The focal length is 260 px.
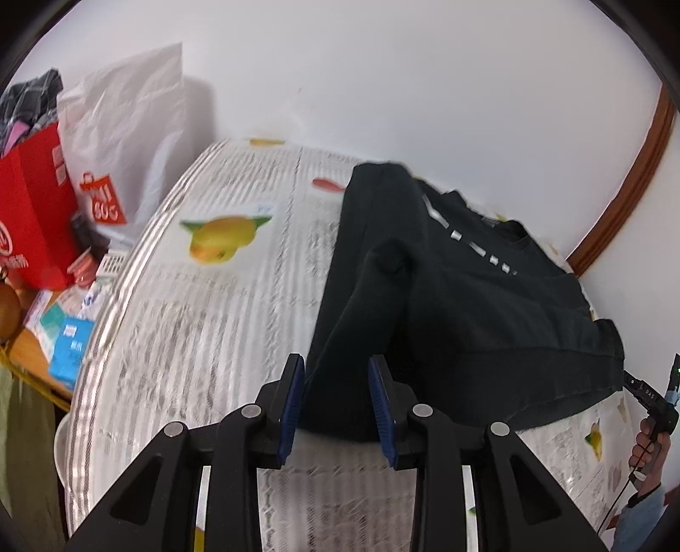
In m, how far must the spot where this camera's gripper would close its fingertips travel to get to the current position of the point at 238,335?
0.07

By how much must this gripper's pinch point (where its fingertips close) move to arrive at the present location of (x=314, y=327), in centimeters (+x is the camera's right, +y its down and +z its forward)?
(-1.6, -1.3, 5.7)

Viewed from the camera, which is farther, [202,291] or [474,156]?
[474,156]

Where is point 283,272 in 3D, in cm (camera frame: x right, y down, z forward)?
(-4.3, -1.9, 20.9)

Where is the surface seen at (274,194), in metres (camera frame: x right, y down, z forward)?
(-0.070, -0.114, 0.273)

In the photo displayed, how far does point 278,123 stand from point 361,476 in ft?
1.51

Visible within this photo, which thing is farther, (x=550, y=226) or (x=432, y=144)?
(x=550, y=226)

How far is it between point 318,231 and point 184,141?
28.4 centimetres

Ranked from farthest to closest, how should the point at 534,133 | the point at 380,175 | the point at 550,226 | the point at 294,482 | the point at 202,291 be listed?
the point at 550,226, the point at 534,133, the point at 380,175, the point at 202,291, the point at 294,482

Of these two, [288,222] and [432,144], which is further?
[432,144]

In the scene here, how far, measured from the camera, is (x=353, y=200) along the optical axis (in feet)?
0.86

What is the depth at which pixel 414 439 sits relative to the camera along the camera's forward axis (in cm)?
6.8

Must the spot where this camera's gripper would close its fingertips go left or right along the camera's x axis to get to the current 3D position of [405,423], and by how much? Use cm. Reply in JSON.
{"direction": "right", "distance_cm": 2.0}

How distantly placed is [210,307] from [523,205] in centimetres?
64.3

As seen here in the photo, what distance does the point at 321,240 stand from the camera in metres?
0.25

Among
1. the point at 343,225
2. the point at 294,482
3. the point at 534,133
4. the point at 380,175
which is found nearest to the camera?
the point at 294,482

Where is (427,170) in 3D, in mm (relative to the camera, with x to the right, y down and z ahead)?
(168, -233, 430)

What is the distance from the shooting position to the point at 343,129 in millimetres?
368

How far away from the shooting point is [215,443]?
58 mm

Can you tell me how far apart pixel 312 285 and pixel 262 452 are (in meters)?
0.16

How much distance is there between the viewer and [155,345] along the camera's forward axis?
0.465 ft

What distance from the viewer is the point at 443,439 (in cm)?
6.1

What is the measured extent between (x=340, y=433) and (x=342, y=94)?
0.43 meters

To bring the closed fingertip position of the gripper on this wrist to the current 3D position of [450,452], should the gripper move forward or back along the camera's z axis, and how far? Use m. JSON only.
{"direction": "back", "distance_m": 0.075}

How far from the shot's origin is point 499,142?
0.37 metres

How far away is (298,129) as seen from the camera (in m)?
0.36

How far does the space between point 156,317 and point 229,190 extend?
168mm
